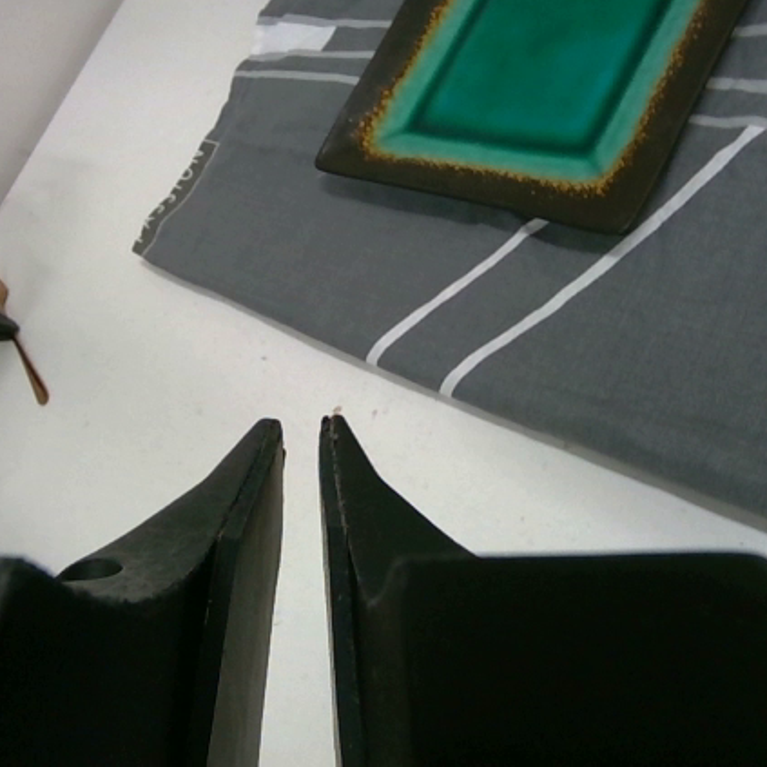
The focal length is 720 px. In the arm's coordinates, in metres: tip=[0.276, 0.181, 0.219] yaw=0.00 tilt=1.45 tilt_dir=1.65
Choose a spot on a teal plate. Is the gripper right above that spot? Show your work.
Teal plate: at (533, 78)
Spot straight below the gripper: (577, 592)
Offset right in the picture ≈ 0.032 m (measured in the arm's xy plane; from this camera angle, the point appears left of the landing spot)
Offset up in the picture ≈ 0.264 m
Picture right, in the arm's axes = (cos(yaw), sin(yaw)) = (cos(0.00), sin(0.00)) = (1.000, 0.000)
Picture up, in the arm's axes = (-sin(yaw), cos(yaw)) = (0.000, 1.000)
Move = offset right × picture right + offset up × picture up = 0.032 × (1.000, 0.000) + 0.264 × (0.000, 1.000) = (0.032, 0.264) m
Target = tip + move = (0.276, 0.181) + (0.032, 0.264) = (0.308, 0.445) m
Distance to move = √(0.032² + 0.264²) = 0.266 m
Lined up (within 0.02 m)? 0.266 ≥ 0.02, so no
